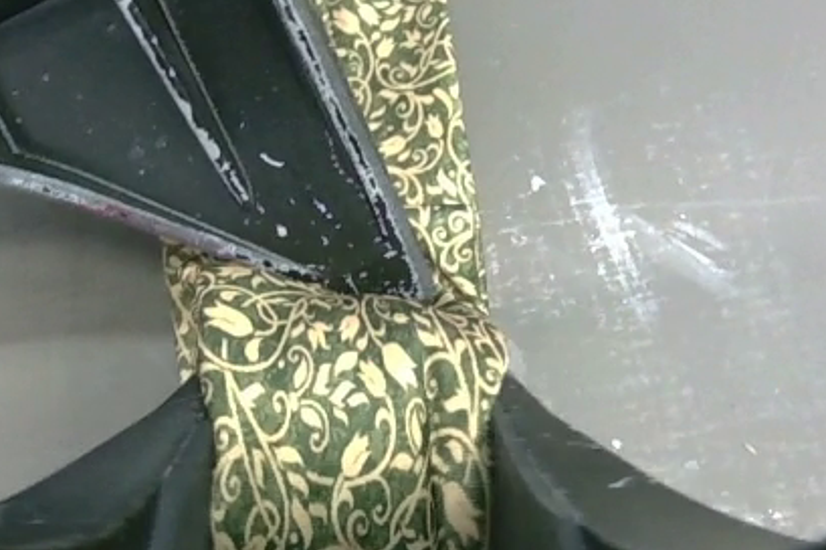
[request] What's the fingertip-to-target distance if the target is the fabric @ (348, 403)?
[reply] 36 mm
